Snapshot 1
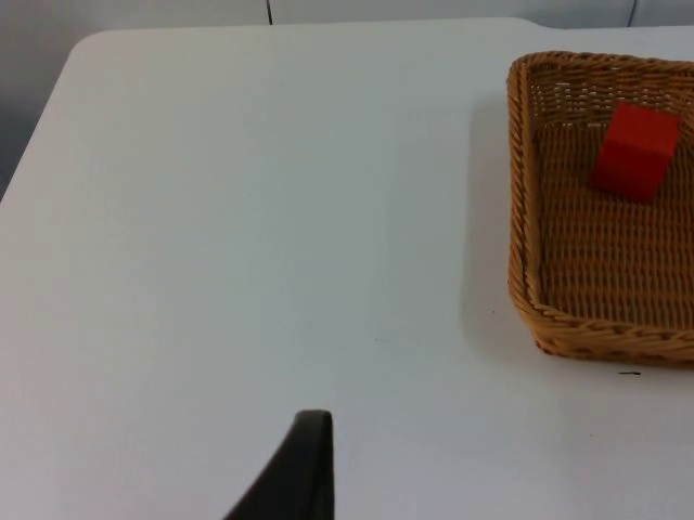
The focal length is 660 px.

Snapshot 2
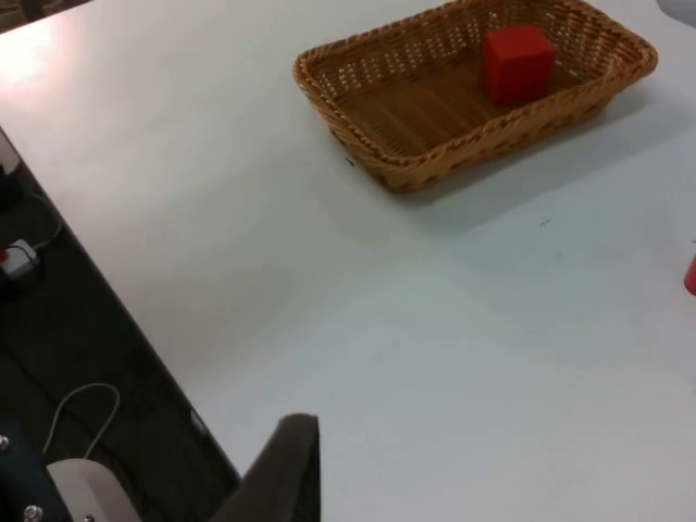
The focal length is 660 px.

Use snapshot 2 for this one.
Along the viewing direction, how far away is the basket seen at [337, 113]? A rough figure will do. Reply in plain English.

The scene depth at the basket seen at [337, 113] is 22 inches.

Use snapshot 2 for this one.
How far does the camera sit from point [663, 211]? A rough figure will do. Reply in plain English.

From where the picture was taken, point [663, 211] is about 21 inches away.

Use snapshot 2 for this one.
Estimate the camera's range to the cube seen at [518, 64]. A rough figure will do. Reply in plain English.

The scene depth at the cube seen at [518, 64] is 23 inches.

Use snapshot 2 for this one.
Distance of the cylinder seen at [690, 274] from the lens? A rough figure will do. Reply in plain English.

The camera sees the cylinder seen at [690, 274] at a depth of 19 inches.

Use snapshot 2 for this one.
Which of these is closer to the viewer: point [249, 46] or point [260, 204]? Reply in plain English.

Comparing point [249, 46] and point [260, 204], the smaller distance from the camera belongs to point [260, 204].

